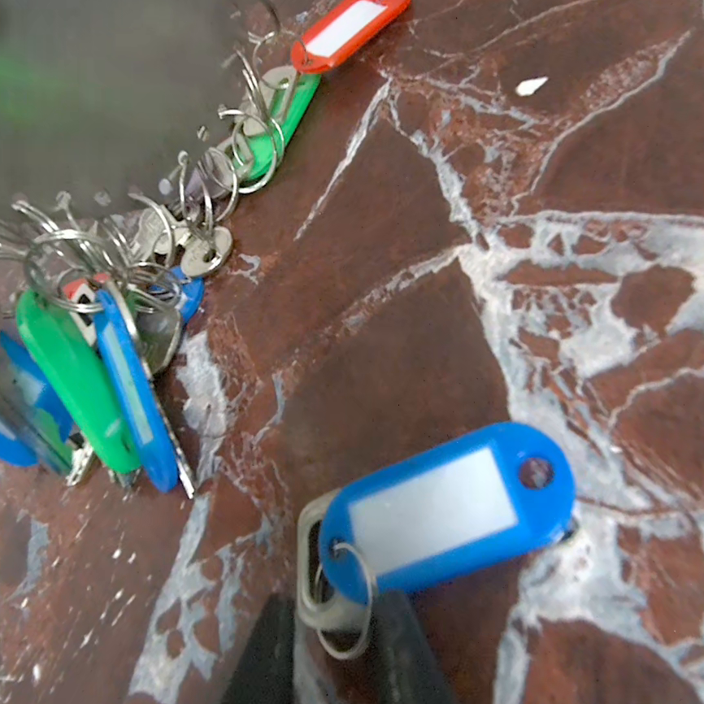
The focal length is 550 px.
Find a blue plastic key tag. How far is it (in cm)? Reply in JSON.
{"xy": [449, 512], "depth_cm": 9.8}
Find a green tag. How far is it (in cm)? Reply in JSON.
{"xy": [76, 393], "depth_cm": 11.8}
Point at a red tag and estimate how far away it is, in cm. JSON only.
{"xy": [379, 1], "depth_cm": 18.5}
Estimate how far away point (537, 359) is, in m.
0.110
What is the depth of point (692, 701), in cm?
7.7
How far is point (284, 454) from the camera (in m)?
0.127
